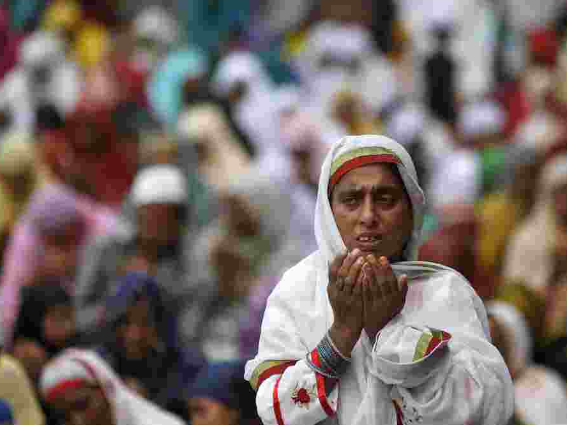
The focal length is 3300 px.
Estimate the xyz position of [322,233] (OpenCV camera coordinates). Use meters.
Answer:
(0.10, 0.06, 8.62)

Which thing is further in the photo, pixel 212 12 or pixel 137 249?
pixel 212 12

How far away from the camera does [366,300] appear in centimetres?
820

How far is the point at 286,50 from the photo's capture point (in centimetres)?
3666

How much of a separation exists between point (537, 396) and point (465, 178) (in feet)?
28.9

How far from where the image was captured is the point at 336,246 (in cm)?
851

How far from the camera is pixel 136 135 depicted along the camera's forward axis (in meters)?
25.2

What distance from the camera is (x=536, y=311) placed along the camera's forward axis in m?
17.6

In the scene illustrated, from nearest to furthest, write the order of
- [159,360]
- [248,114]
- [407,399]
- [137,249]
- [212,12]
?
1. [407,399]
2. [159,360]
3. [137,249]
4. [248,114]
5. [212,12]

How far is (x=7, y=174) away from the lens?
2284 cm

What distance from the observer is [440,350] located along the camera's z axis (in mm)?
8084

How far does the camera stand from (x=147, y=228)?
1793 cm

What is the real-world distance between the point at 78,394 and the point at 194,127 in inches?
549

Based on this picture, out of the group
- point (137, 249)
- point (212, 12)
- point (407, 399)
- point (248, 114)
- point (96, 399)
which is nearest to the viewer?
point (407, 399)

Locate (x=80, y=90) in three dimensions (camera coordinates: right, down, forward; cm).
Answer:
(-192, -115, 3115)

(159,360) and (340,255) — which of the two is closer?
(340,255)

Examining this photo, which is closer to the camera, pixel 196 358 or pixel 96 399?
pixel 96 399

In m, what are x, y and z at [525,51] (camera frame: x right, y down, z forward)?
(2.51, -1.67, 34.08)

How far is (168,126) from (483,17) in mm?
7068

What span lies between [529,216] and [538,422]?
7099 millimetres

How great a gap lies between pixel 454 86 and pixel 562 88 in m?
2.48

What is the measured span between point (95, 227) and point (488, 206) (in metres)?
3.70

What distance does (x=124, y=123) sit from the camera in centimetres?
2565
